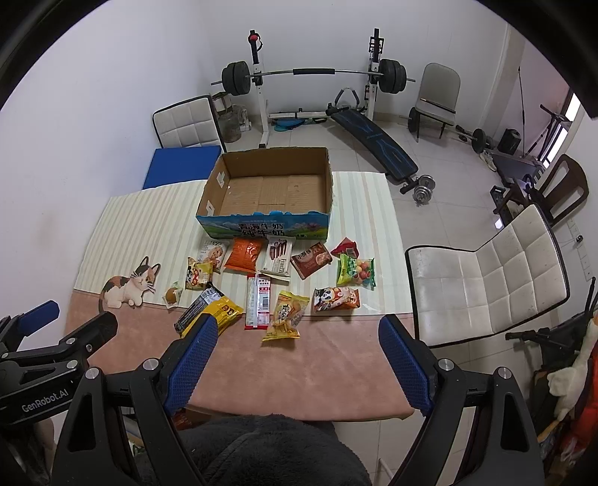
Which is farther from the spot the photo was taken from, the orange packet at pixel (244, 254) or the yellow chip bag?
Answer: The orange packet.
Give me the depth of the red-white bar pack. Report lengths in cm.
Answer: 52.1 cm.
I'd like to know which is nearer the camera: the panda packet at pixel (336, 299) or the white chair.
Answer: The panda packet.
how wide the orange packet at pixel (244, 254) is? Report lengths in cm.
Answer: 6.7 cm.
